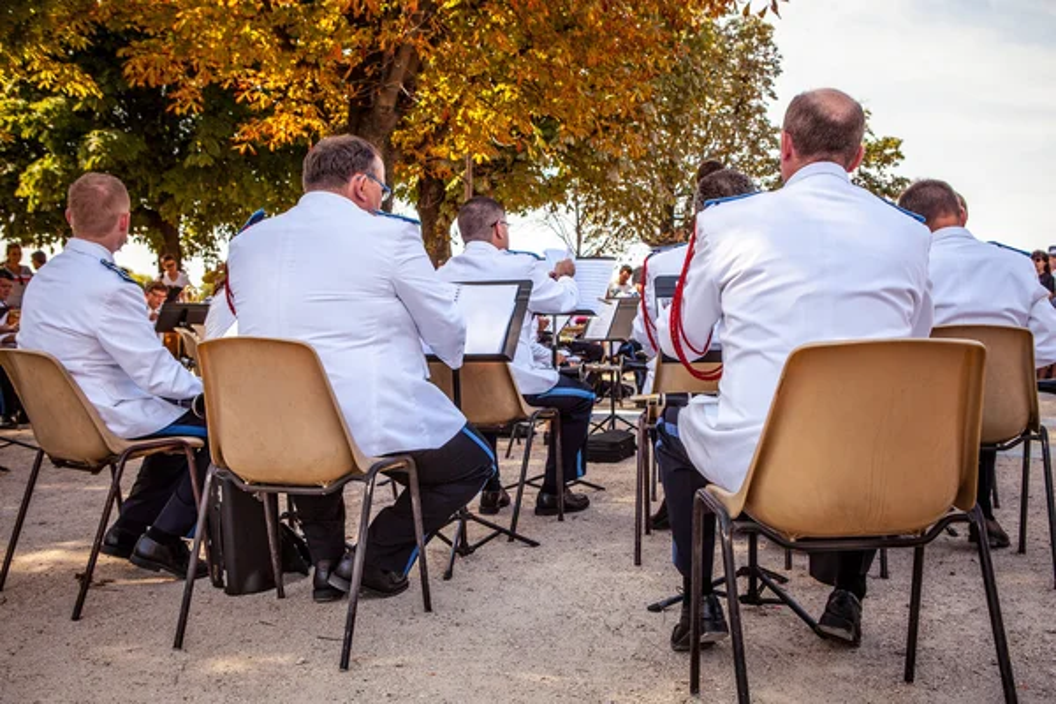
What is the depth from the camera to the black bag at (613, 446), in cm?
785.4
